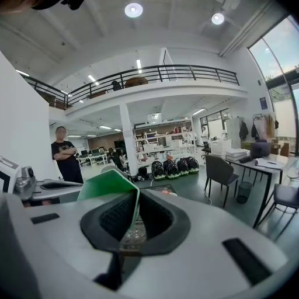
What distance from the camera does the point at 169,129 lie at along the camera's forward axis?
24.140ft

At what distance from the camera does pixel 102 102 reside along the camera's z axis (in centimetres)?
242.7

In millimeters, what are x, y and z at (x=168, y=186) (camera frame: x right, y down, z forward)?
(204, 380, 860)

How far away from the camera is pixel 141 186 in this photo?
6.910ft

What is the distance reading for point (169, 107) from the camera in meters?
4.16

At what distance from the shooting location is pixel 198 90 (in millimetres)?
2419

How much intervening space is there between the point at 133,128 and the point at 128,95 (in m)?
1.07

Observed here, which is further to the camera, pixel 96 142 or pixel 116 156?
pixel 96 142

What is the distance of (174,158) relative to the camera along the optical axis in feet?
9.32

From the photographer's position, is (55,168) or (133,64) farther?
(133,64)

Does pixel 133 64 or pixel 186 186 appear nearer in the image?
pixel 186 186

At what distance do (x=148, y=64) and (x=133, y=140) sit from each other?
4.99 metres

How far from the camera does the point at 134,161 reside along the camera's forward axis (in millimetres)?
2731

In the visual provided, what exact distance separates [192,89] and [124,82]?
102.86 inches

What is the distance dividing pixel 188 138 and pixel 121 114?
7.669ft

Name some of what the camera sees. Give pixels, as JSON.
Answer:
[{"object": "cup wall", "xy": [106, 184]}]

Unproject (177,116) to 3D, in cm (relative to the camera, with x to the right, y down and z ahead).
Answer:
(210.1, -238.0, 626.8)

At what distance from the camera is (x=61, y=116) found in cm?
218.1
